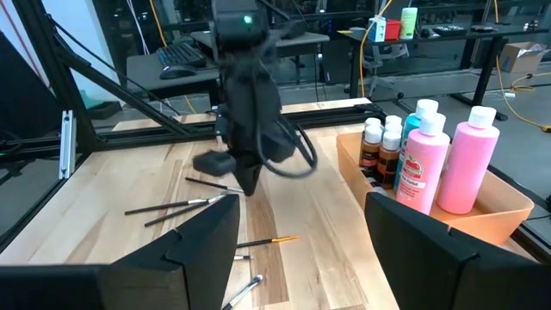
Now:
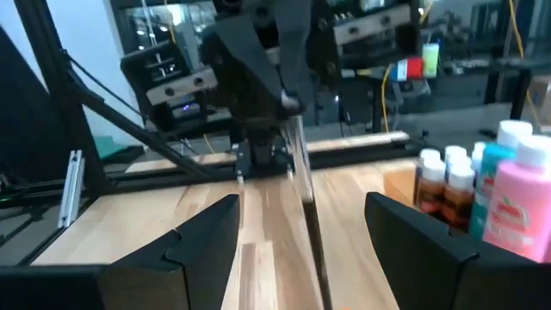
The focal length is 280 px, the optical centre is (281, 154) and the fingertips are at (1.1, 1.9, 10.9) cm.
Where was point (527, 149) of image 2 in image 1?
[426, 122]
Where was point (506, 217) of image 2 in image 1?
[410, 169]
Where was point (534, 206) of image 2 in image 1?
[426, 161]
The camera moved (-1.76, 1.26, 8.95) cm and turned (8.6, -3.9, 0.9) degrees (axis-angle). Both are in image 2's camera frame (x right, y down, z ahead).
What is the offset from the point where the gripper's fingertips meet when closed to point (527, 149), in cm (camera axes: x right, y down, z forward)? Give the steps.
In image 1: (426, 122)
Lens distortion: small
Corrected for the turn = (426, 122) rotated by (-8.6, 3.9, -0.9) degrees = (450, 161)
Parallax in x = 450 - 527 = -77 px
Pixels from centre = 450 - 281 = 169 px
Depth = (focal length * move right - pixels from centre * move ahead) / parallax = (280 * (-1.76) - 169 * 8.95) / (-77) = (-492.8 - 1512.55) / (-77) = -2005.35 / (-77) = 26.0 cm
Right of the camera: about 23.2 cm
Down from the camera: about -0.5 cm
From the fingertips = (right, down, depth) - fingertips = (23.2, -0.5, 26.0) - (1.1, 1.9, 10.9) = (22.1, -2.4, 15.1) cm
Between the fingers? no
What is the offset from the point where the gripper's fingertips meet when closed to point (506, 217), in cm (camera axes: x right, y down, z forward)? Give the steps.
In image 1: (410, 169)
Lens distortion: small
Corrected for the turn = (410, 169) rotated by (-8.6, 3.9, -0.9) degrees = (437, 211)
Parallax in x = 437 - 506 = -69 px
Pixels from centre = 437 - 281 = 156 px
Depth = (focal length * move right - pixels from centre * move ahead) / parallax = (280 * (-1.76) - 156 * 8.95) / (-69) = (-492.8 - 1396.2) / (-69) = -1889 / (-69) = 27.4 cm
Right of the camera: about 22.4 cm
Down from the camera: about 6.3 cm
From the fingertips = (right, down, depth) - fingertips = (22.4, 6.3, 27.4) - (1.1, 1.9, 10.9) = (21.3, 4.4, 16.5) cm
Between the fingers? no
